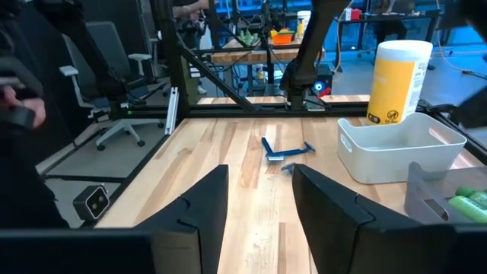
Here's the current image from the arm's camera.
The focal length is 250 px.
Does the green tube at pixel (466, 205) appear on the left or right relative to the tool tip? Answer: right
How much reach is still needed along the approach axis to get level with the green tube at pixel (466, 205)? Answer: 8.4 in
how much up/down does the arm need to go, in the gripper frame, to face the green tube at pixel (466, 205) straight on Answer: down by 6.8 in
